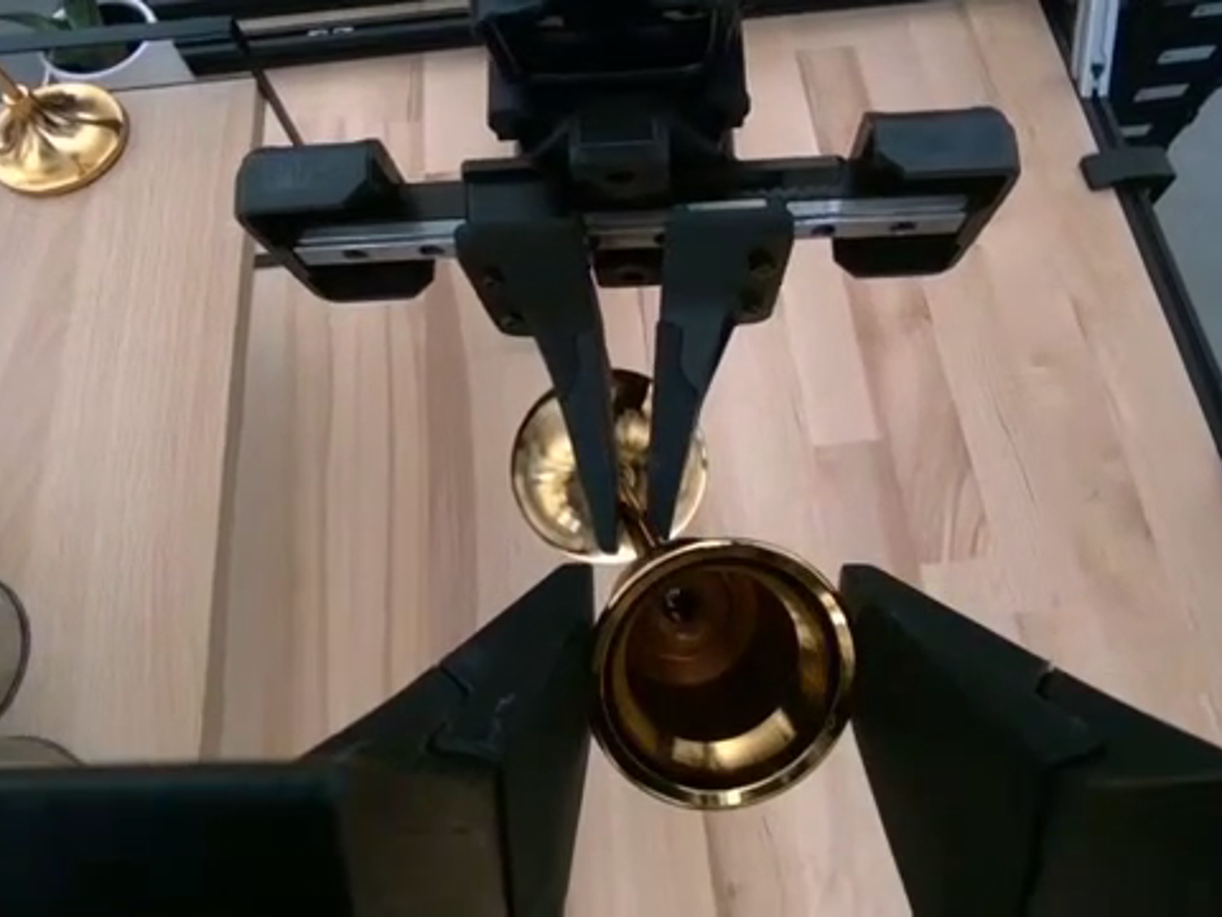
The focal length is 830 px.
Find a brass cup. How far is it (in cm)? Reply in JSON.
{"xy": [721, 638], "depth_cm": 11.2}
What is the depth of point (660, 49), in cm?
18.7
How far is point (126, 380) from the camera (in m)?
0.359
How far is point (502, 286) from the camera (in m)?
0.202
